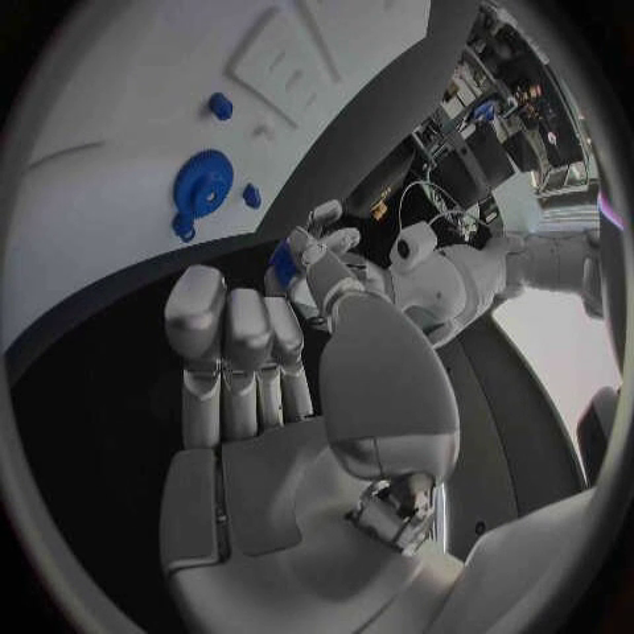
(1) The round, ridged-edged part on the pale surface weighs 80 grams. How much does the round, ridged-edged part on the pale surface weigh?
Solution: It weighs 80 grams.
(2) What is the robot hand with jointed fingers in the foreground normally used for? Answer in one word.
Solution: Grasping
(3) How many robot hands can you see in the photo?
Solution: Two hands
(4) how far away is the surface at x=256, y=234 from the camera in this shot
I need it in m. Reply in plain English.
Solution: It's 0.336 m away.
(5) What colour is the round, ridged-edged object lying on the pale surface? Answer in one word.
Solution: Blue
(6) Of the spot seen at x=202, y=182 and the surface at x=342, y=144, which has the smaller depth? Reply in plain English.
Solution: The spot seen at x=202, y=182 is closer to the camera.
